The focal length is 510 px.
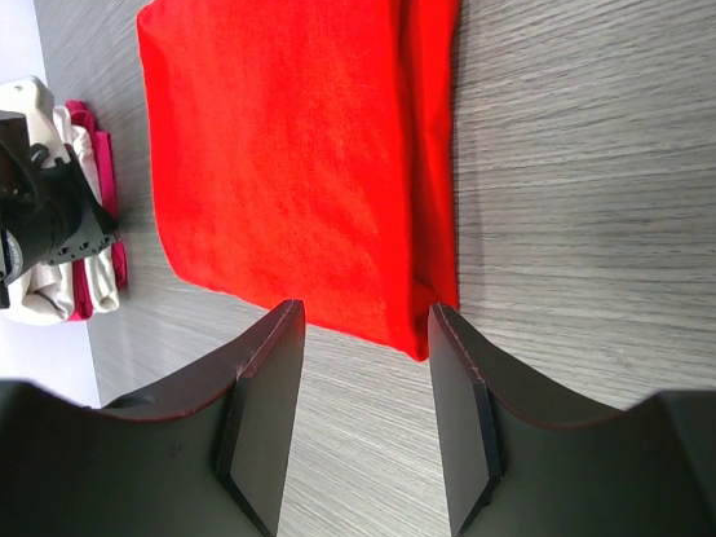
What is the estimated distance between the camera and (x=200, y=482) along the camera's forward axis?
0.065 metres

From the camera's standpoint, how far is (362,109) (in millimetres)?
190

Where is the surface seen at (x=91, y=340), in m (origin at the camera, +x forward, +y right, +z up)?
(0.750, -0.390, -0.105)

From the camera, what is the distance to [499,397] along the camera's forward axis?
7.7cm

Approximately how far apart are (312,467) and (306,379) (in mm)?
60

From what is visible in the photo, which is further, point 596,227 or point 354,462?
point 354,462

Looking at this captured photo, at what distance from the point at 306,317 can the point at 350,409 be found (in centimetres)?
6.6

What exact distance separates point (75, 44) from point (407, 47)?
54.0cm

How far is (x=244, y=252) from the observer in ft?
0.926

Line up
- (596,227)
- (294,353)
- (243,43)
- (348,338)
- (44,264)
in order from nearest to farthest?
(294,353) < (596,227) < (243,43) < (348,338) < (44,264)

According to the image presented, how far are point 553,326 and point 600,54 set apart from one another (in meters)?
0.091

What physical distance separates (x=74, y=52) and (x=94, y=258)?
24.6 centimetres

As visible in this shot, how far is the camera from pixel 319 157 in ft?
0.710

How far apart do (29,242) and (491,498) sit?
39.0 cm

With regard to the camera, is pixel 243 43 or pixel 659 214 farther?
pixel 243 43

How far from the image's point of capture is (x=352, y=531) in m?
0.302

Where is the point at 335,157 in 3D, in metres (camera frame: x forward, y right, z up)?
(0.208, -0.009, 0.046)

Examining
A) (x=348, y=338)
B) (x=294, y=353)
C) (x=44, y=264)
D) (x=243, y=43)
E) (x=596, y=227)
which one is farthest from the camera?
(x=44, y=264)

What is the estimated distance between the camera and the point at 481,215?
19.3cm

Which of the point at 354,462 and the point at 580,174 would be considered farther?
the point at 354,462

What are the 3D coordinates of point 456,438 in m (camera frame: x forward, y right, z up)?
(0.101, 0.020, -0.033)

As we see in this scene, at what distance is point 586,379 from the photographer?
0.172m

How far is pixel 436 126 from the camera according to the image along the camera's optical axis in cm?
18.8
